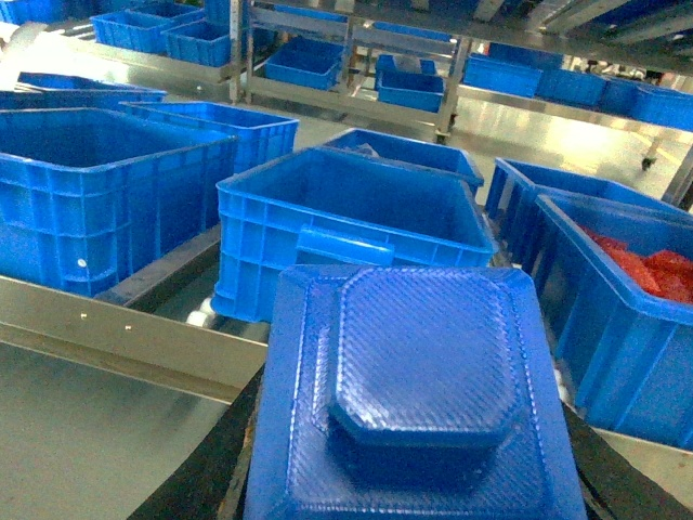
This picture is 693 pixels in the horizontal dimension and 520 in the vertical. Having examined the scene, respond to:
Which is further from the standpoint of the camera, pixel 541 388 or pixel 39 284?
pixel 39 284

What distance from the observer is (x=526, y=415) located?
0.203ft

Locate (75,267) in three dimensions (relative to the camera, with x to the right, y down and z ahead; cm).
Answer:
(-33.2, -0.5, 51.7)

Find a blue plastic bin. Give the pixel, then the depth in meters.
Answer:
(351, 223), 0.466 meters

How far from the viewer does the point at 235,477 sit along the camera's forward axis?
2.45 inches

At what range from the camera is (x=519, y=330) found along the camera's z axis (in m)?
0.07

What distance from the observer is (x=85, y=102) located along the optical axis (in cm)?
103.6

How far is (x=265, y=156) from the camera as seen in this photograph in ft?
3.62

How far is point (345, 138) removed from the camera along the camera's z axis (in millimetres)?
1152

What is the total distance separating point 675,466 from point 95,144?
42.27 inches

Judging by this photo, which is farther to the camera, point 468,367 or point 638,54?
point 638,54

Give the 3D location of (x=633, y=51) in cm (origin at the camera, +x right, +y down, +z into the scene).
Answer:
(65.8, -52.0, 102.6)

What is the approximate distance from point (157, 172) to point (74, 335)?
23.5 cm

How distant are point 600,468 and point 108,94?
1319 mm

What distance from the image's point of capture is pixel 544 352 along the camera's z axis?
6.6cm

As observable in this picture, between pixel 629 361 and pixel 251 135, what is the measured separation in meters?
0.85

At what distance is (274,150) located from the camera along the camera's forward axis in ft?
3.83

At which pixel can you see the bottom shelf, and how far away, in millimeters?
(120, 324), 518 millimeters

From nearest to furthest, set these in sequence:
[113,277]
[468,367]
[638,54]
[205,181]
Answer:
[468,367] → [113,277] → [205,181] → [638,54]
